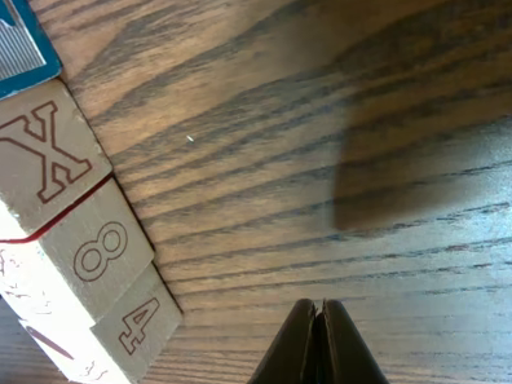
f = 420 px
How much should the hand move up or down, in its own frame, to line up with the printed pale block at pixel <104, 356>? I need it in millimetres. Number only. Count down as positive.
28
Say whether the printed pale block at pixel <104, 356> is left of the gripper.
yep
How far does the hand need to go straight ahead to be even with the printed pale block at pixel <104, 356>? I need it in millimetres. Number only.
14
